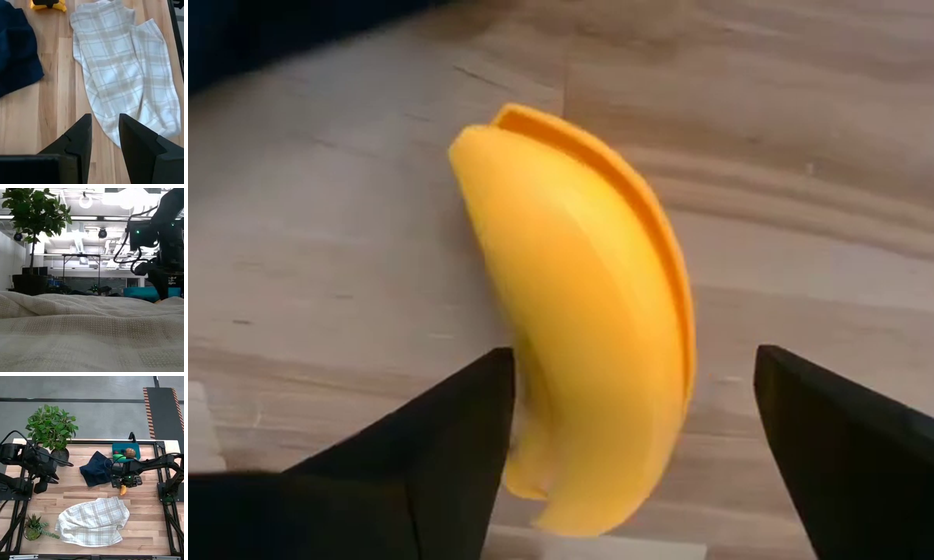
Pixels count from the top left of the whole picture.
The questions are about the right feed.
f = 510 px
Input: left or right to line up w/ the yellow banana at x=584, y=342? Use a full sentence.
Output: With the gripper as reference, the yellow banana at x=584, y=342 sits to the left.
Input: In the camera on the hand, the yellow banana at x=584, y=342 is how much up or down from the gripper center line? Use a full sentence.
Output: Measured in the wrist cam image, the yellow banana at x=584, y=342's vertical distance from the end effector's aim line is 0.011 m up.
